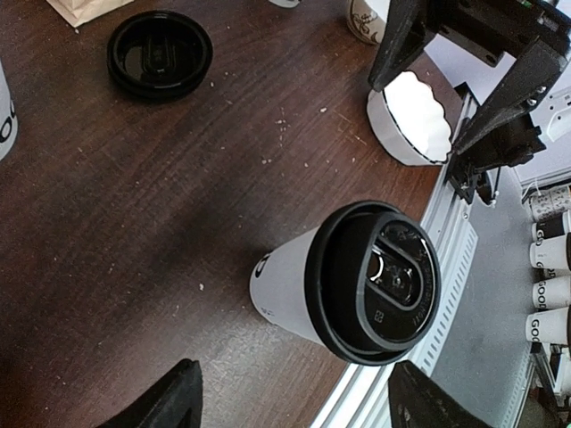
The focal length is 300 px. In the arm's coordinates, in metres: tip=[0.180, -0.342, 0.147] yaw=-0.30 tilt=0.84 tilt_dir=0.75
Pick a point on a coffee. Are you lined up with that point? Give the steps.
Coffee: pixel (357, 285)
Going straight down, the gripper lands at: (208, 336)
Gap right in the picture ≈ 0.031 m
Gap up in the picture ≈ 0.034 m
Picture right, in the arm's axes = (cos(yaw), sin(yaw)) = (cos(-0.30), sin(-0.30)) = (0.955, -0.296)
Picture up, in the arm's axes = (-sin(yaw), cos(yaw)) = (0.296, 0.955)
Move = gap right * picture right + gap up * picture up = 0.031 * (0.955, -0.296) + 0.034 * (0.296, 0.955) = (0.040, 0.023) m
Target = tip + move = (0.180, -0.342) + (0.040, 0.023) = (0.220, -0.319) m
Length of the move = sqrt(0.040^2 + 0.023^2) = 0.046 m
Lined up (within 0.02 m)? 0.046 >= 0.02, so no
